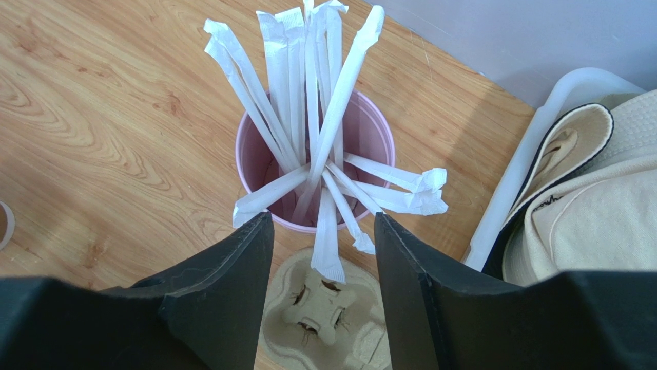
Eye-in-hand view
To keep the pink cup at (254, 166) from colliding with the cream hat at (609, 208), which sideways direction in the image should it not be moved, left or right?
=> Right.
If someone blew on the cream hat at (609, 208) from the side facing away from the middle of the photo, which way would it drift in the image, right or left?
=> Left.
If I slice the image with a vertical cut through the gripper, which piece, left or right, would contain the pink cup at (254, 166)?
=> Left.
